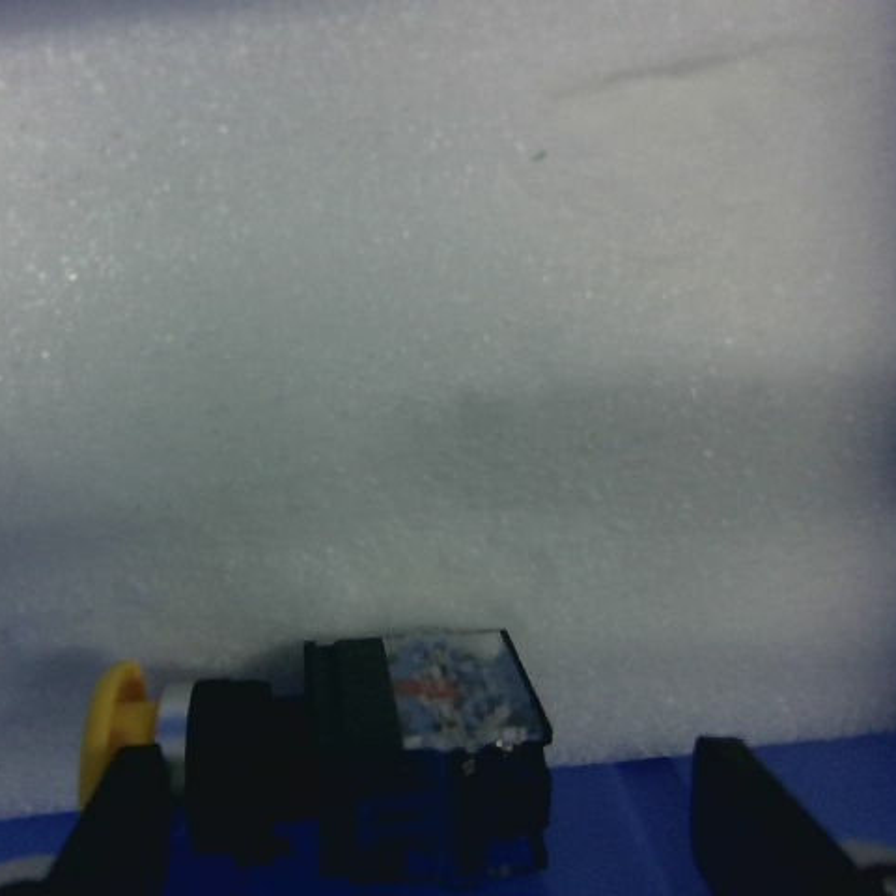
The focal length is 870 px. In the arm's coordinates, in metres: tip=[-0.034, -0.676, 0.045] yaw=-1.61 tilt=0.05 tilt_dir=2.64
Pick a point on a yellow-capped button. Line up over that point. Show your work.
Yellow-capped button: at (350, 756)
Spot straight below the gripper: (421, 761)
Error right in the image ≈ -0.012 m
Error up in the image ≈ 0.012 m
Image right, in the arm's axes = (cos(yaw), sin(yaw)) = (cos(-1.61), sin(-1.61)) = (-0.039, -0.999)
Image up, in the arm's axes = (-sin(yaw), cos(yaw)) = (0.999, -0.039)
Move = error right × image right + error up × image up = -0.012 × (-0.039, -0.999) + 0.012 × (0.999, -0.039) = (0.012, 0.012) m
Goal = tip + move = (-0.034, -0.676) + (0.012, 0.012) = (-0.022, -0.664) m
Length of the move = √(0.012² + 0.012²) = 0.017 m
Lined up to begin with (within 0.02 m)? 0.017 < 0.02, so yes
